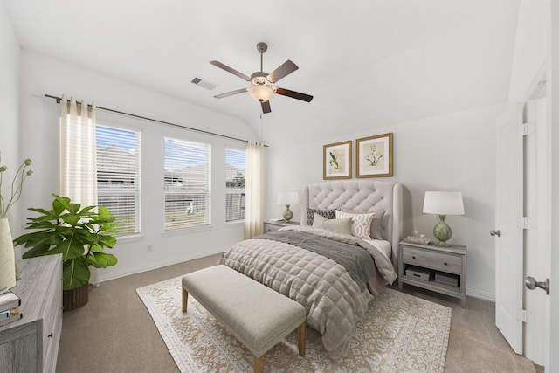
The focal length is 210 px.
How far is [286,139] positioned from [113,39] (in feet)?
10.0

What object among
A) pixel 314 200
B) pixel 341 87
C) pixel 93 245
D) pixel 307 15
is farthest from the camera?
pixel 314 200

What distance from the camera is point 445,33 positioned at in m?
2.12

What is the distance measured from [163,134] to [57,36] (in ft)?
5.19

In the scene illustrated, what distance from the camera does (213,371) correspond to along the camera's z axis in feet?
5.07

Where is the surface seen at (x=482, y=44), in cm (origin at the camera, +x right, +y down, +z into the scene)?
(202, -141, 212)

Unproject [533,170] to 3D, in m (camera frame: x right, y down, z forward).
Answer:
(1.87, -0.12, 1.57)

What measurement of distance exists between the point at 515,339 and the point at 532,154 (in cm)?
146

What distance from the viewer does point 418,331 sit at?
1.95 meters

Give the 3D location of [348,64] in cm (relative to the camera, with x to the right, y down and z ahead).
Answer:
(86, -152, 265)

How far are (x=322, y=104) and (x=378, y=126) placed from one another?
0.96m

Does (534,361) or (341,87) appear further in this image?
(341,87)

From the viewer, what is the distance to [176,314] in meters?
2.24

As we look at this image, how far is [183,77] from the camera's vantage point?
122 inches

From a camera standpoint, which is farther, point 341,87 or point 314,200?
point 314,200

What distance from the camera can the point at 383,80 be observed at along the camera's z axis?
280 cm

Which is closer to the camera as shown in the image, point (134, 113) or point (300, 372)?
point (300, 372)

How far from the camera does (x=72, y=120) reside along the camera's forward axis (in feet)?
9.02

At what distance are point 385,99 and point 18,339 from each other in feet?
12.6

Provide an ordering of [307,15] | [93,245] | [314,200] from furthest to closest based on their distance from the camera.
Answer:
[314,200] → [93,245] → [307,15]

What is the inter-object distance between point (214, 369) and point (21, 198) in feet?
9.73

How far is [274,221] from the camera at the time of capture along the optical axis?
4.46 meters

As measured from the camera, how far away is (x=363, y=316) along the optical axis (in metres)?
2.11
